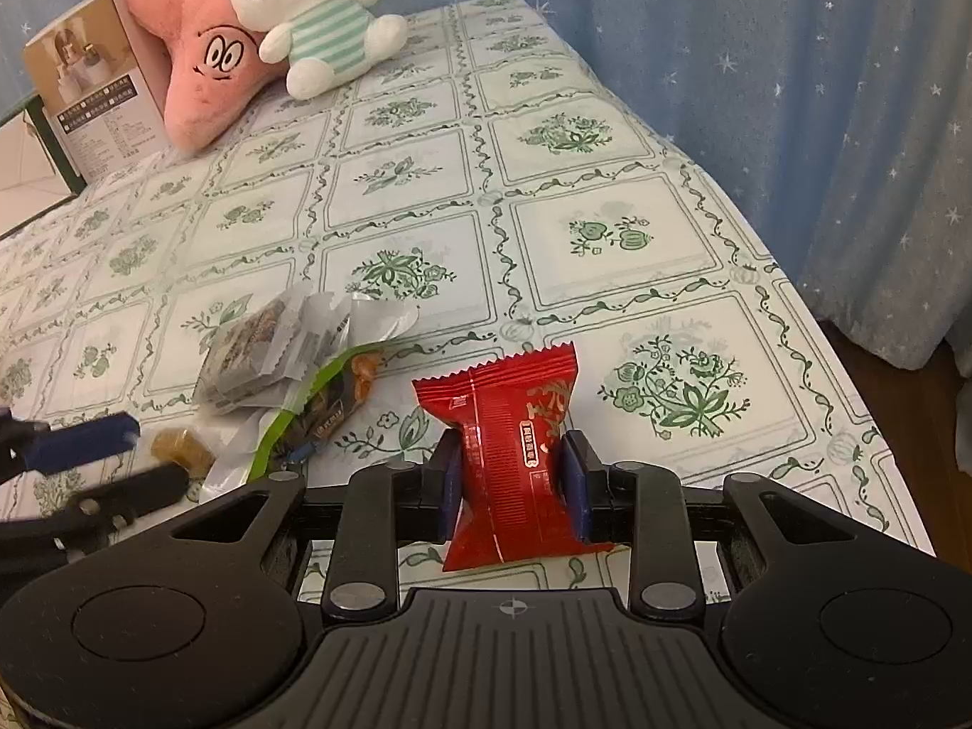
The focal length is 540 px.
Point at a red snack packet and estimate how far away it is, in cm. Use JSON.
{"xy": [506, 443], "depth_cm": 13.1}
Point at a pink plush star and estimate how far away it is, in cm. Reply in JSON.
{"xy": [202, 59], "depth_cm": 38.6}
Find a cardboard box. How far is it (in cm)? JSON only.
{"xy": [93, 81], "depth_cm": 36.2}
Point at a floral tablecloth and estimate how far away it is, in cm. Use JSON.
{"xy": [400, 180], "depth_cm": 29.9}
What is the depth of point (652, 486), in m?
0.087
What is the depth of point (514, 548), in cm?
12.7
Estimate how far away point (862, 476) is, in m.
0.150
